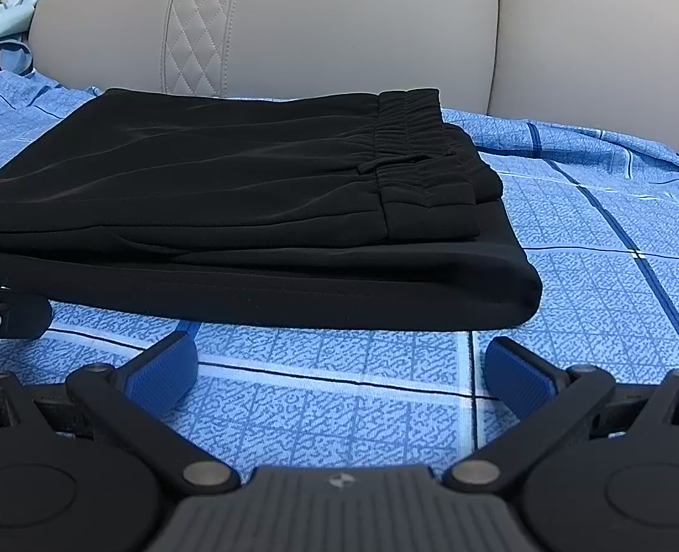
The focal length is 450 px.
**Question:** What's the depth to point 249,268?
**Answer:** 0.182 metres

**Question:** In this photo, does point 658,180 lie less than 0.67 metres from the point the shot was taken from? Return a boolean.
**Answer:** True

**Question:** what is distance between point 179,251 and point 331,123
**Answer:** 0.154 metres

**Question:** Point 592,185 or point 186,355: which one is farther away from the camera?
**Answer:** Point 592,185

**Question:** Which is further off, point 234,462 or point 331,123?
**Answer:** Point 331,123

**Question:** Measure how far point 592,185 and point 658,180 are from each other.
**Answer:** 0.126 metres

